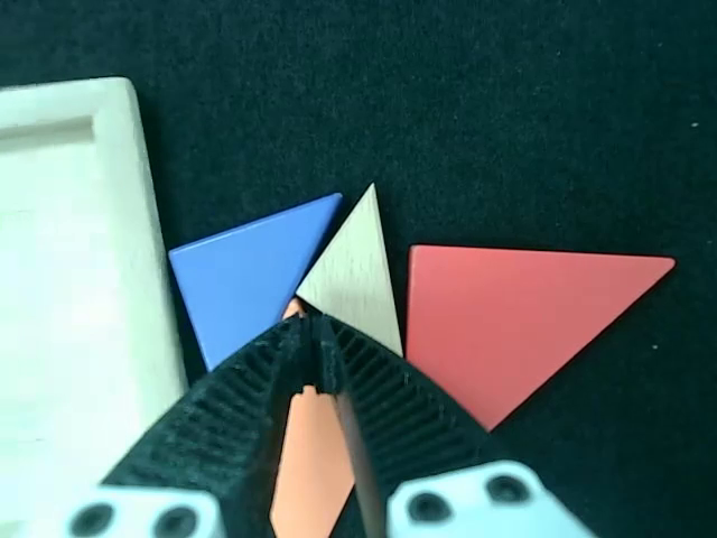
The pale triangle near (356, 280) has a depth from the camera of 0.13 m.
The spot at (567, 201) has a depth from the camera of 0.14 m.
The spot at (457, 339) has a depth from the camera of 0.13 m.
